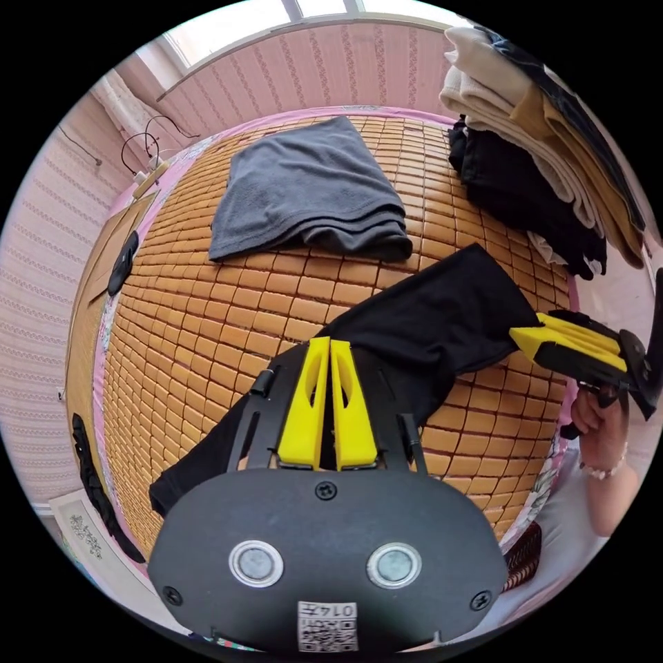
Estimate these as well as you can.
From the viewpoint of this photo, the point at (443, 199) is 22 cm away.
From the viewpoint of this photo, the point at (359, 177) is 22 cm away.
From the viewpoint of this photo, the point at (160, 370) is 27 cm away.
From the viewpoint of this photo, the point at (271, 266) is 25 cm away.
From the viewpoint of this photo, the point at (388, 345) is 20 cm away.
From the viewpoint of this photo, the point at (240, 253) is 25 cm away.
